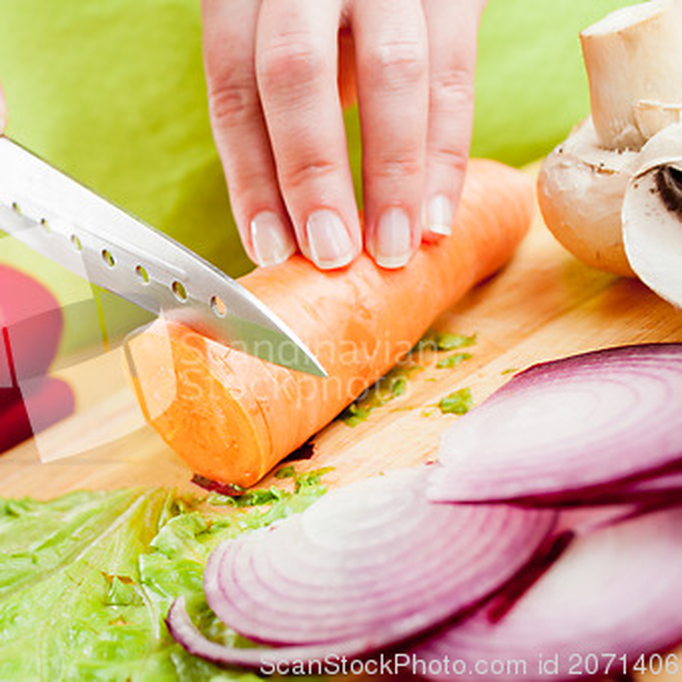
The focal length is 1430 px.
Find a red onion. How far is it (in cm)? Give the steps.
Location: (366, 568)
Endpoints: (173, 616), (550, 528)
Size in the image = sqrt((550 - 173)**2 + (616 - 528)**2) = 387 px
Real size ~ 8.9 cm
Depth = focal length * real size / size in the image = 1430 * 8.9 / 387 = 32.9 cm
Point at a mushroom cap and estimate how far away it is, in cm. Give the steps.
Location: (586, 199)
Endpoints: (574, 129), (600, 269)
Size in the image = sqrt((600 - 574)**2 + (269 - 129)**2) = 142 px
Real size ~ 4.2 cm
Depth = focal length * real size / size in the image = 1430 * 4.2 / 142 = 42.3 cm
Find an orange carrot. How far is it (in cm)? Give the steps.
Location: (331, 325)
Endpoints: (163, 438), (532, 201)
Size in the image = sqrt((532 - 163)**2 + (438 - 201)**2) = 439 px
Real size ~ 12.8 cm
Depth = focal length * real size / size in the image = 1430 * 12.8 / 439 = 41.7 cm
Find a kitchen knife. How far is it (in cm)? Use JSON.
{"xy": [85, 225], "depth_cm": 41.0}
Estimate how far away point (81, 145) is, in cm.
57.5
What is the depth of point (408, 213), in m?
0.426
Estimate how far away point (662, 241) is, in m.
0.379
